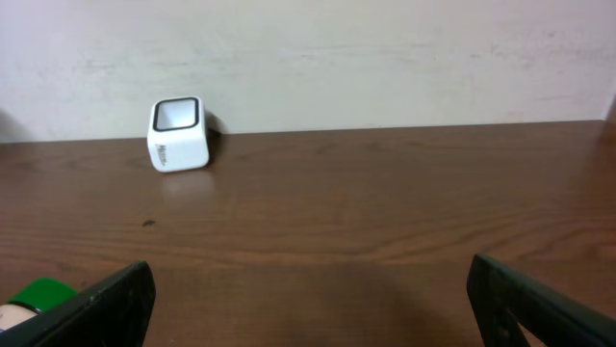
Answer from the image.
Camera-to-point at (x=129, y=226) range? A rough figure will do. Answer: About 386 millimeters from the camera.
I'm wondering how far the point at (x=129, y=226) is from the point at (x=269, y=193). A rough figure will do. Answer: Roughly 181 millimeters in a straight line.
The point at (x=96, y=53) from the point at (x=65, y=28), distance? A rough figure will do. Answer: Looks like 56 millimeters.
Given 300 millimeters, is the point at (x=180, y=71) nearer the camera than that? (Y/N) Answer: N
What's the depth of the point at (x=65, y=28) in this frame? A rough figure will do. Answer: Estimated at 523 millimeters.
